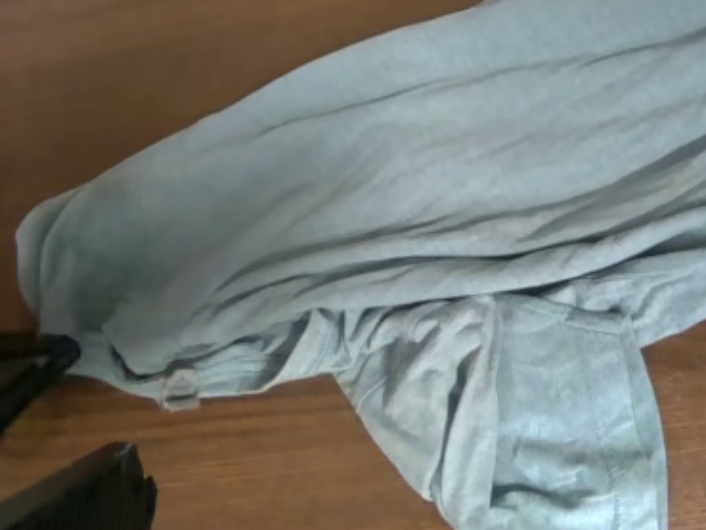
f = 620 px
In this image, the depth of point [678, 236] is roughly 30.6 cm.
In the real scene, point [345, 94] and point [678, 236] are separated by 21.8 cm, point to point.
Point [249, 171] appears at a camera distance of 39.9 cm.
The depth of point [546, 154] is 35.2 cm.
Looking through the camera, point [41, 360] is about 35.6 cm away.
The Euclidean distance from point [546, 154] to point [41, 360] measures 30.2 cm.
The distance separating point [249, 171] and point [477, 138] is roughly 14.3 cm.
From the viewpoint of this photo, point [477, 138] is 36.7 cm away.
